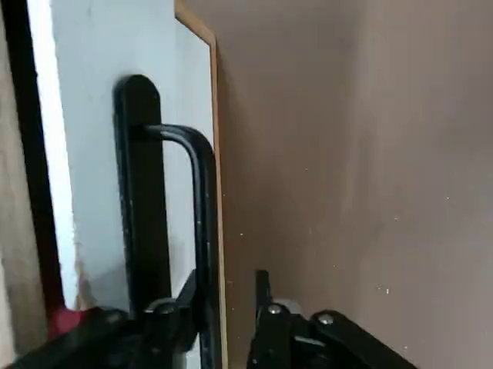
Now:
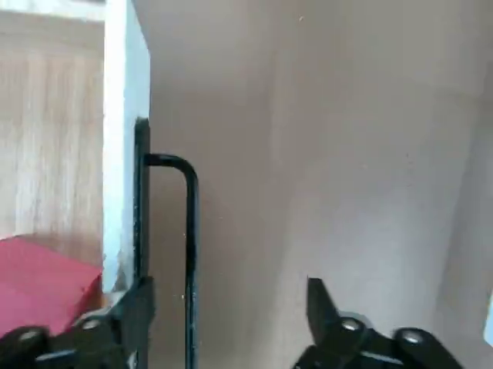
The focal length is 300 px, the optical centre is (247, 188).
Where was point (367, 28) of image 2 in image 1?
out of view
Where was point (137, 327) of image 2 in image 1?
on the gripper
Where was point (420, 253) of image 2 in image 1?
out of view
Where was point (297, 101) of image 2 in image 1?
out of view
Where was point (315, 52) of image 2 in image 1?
out of view
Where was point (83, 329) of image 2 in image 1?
on the gripper
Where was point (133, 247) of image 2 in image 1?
moved
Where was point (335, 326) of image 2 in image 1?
on the gripper
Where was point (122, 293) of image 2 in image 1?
on the gripper
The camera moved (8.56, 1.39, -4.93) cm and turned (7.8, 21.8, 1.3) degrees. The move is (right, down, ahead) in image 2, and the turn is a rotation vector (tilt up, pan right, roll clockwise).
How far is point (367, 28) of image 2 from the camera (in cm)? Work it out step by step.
Match in image 1: out of view, so can't triangulate
Depth by eye ~ 33.4 cm
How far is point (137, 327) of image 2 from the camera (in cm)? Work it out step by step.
Match in image 1: it moves with the camera, so can't triangulate
Depth by eye ~ 12.3 cm
